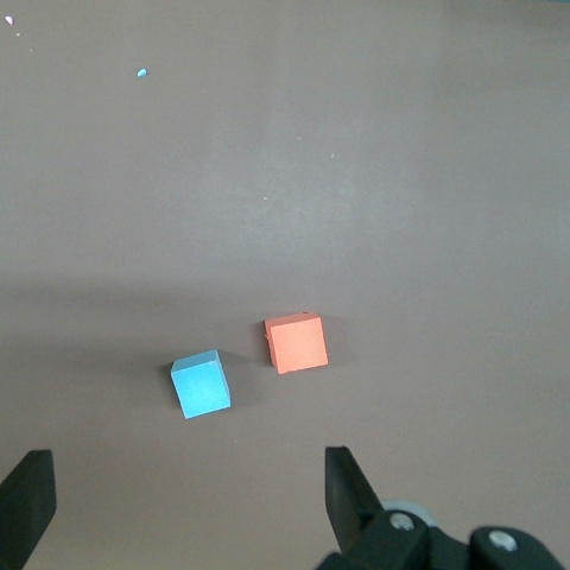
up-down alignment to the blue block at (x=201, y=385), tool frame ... Down by 0.105 m
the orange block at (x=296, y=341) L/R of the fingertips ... Right
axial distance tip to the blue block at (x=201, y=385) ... 0.386 m
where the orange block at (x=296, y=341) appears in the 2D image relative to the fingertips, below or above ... Above
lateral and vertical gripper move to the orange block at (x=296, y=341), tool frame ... Right by 0.105 m, then down by 0.051 m
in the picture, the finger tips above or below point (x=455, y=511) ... Above
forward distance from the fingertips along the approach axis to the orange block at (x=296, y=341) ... 0.385 m
